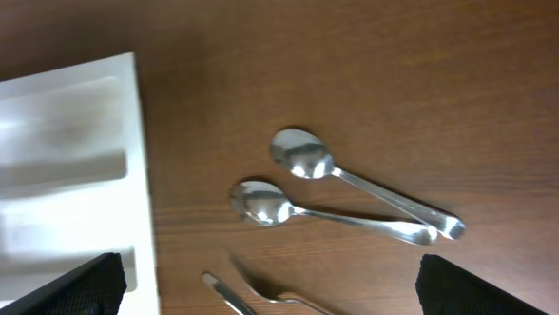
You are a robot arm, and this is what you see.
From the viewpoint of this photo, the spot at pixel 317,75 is 30.4 centimetres away.
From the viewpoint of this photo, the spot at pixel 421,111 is 28.7 centimetres away.
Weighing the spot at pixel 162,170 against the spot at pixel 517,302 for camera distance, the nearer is the spot at pixel 517,302.
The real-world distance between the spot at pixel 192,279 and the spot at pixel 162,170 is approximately 11.6 centimetres.
